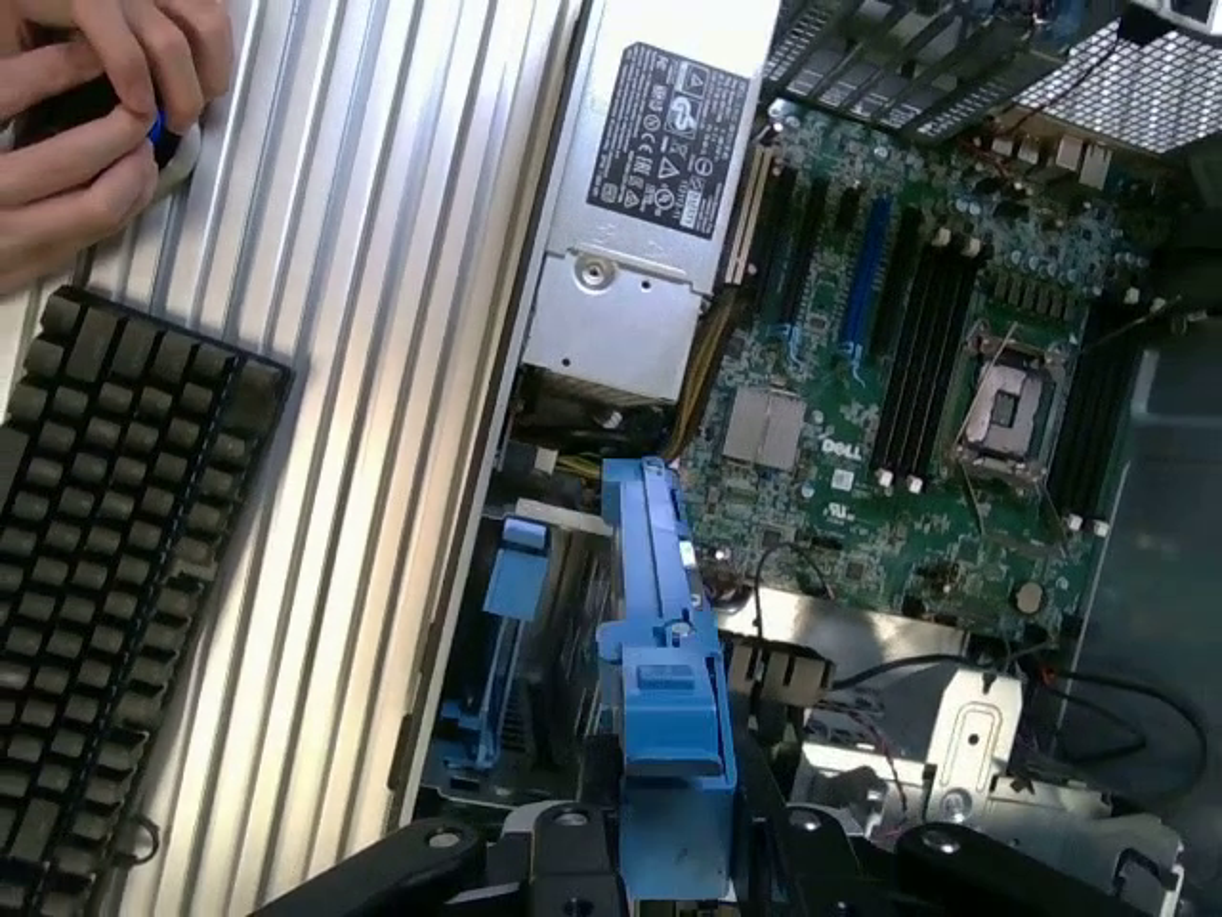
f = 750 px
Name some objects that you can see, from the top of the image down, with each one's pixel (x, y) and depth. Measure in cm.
- silver power supply: [629, 243], 28.3 cm
- green motherboard: [894, 404], 45.6 cm
- black keyboard: [132, 444], 38.1 cm

